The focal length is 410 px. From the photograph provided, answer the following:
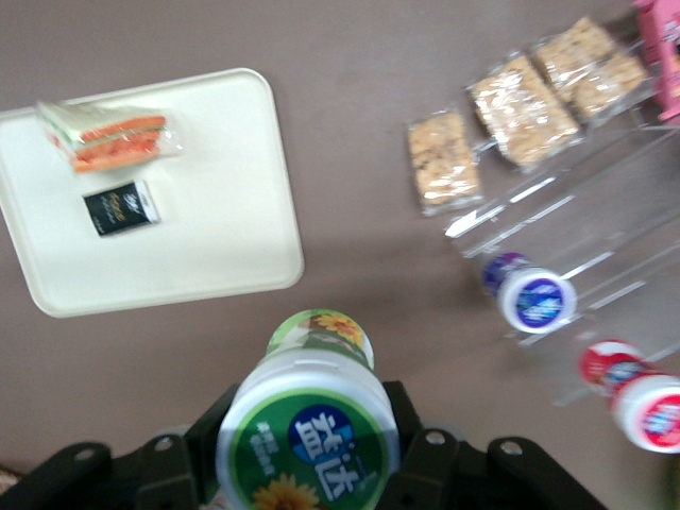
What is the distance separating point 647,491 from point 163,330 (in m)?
0.705

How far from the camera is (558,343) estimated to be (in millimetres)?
523

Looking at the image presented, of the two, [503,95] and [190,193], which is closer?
[503,95]

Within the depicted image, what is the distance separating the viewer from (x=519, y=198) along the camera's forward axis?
19.12 inches

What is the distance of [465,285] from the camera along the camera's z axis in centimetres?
51.6

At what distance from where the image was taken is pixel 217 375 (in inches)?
22.46

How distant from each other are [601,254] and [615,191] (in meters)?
0.076

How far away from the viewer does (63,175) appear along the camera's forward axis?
518 millimetres

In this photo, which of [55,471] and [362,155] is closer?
[55,471]

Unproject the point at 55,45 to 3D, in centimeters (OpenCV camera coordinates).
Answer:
(-34.5, -25.1, 48.4)

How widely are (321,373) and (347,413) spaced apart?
1.4 cm

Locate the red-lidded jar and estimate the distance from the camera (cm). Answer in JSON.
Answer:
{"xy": [628, 389], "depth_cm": 30.4}

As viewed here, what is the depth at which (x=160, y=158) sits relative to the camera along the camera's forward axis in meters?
0.504

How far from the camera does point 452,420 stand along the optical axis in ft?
1.843

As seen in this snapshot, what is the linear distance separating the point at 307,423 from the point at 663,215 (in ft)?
1.756

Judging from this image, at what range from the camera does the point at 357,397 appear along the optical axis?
0.118 meters

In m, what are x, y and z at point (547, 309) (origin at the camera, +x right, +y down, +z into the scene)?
(0.170, 0.045, 0.341)
